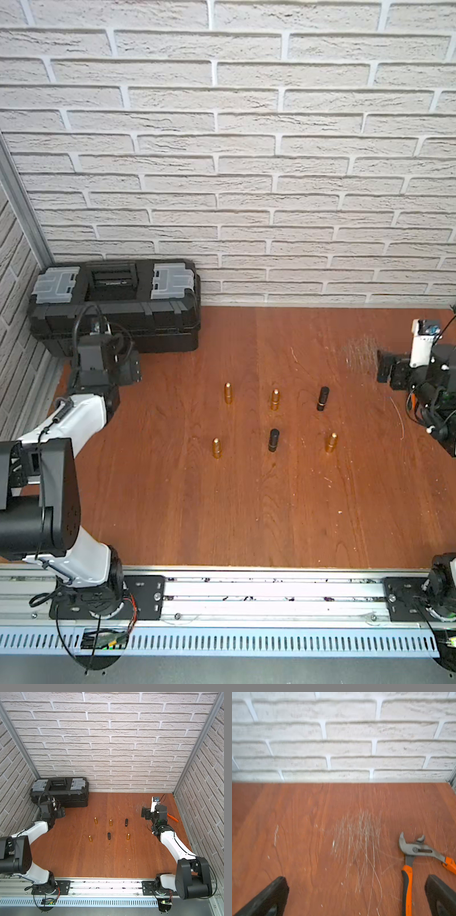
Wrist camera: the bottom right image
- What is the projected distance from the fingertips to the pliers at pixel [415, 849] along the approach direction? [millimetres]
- 157 mm in the pointing direction.
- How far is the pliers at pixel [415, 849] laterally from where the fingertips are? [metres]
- It's 0.114 m right.
